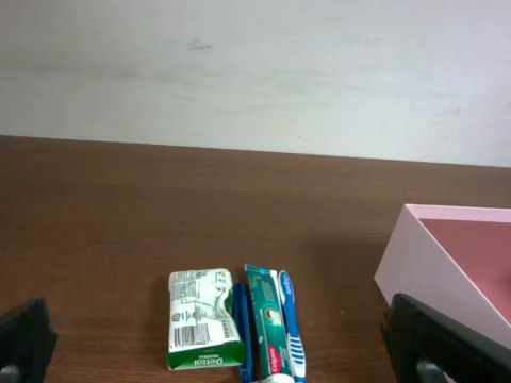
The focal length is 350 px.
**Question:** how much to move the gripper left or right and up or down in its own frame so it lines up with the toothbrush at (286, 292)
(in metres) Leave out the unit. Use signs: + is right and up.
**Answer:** +0.06, -0.15

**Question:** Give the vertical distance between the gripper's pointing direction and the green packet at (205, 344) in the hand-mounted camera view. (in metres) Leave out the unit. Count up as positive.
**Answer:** -0.13

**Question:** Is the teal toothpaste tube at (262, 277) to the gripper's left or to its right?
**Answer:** right

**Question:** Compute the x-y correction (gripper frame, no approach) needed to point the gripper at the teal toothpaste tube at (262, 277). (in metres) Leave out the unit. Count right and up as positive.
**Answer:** +0.04, -0.15

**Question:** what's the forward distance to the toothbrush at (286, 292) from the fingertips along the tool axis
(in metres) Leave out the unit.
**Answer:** 0.18

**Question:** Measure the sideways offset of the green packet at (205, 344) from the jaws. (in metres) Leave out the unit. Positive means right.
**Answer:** -0.01

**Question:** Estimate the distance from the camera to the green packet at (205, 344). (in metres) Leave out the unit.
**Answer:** 0.24

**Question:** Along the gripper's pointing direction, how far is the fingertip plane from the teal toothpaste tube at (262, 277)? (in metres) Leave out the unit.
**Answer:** 0.19

